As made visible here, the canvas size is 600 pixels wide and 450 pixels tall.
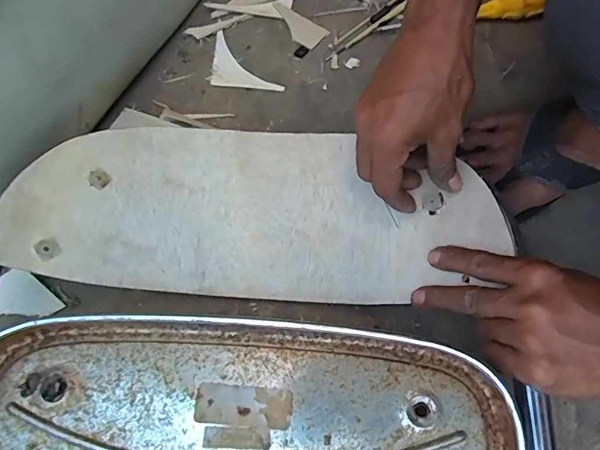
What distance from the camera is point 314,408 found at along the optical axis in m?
0.32

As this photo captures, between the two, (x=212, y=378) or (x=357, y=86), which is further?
(x=357, y=86)

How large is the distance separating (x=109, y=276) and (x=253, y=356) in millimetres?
151

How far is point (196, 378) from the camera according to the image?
328 mm

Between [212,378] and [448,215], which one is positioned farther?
[448,215]

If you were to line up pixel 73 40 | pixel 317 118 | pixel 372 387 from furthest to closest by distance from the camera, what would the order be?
pixel 317 118 > pixel 73 40 > pixel 372 387

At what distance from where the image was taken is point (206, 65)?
55.3cm

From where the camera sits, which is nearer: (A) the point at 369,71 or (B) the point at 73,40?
(B) the point at 73,40

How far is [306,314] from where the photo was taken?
1.365 ft

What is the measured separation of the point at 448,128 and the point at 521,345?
158 millimetres

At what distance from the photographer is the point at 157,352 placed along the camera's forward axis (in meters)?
0.34

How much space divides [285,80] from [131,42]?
17.1 centimetres

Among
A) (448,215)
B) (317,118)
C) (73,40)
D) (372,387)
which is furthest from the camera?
(317,118)

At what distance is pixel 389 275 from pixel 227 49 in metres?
0.35

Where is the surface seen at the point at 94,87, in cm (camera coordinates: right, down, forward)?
(-20.6, -13.9, 47.2)

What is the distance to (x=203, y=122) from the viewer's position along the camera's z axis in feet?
1.69

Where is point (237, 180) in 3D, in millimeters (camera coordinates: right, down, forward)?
(-58, -42, 438)

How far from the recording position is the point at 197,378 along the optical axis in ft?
1.08

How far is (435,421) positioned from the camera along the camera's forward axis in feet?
1.01

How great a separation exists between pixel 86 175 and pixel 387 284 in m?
0.28

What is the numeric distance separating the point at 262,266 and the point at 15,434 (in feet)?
0.70

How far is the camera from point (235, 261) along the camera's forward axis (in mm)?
421

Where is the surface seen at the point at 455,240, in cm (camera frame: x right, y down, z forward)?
(12.8, 1.3, 37.2)
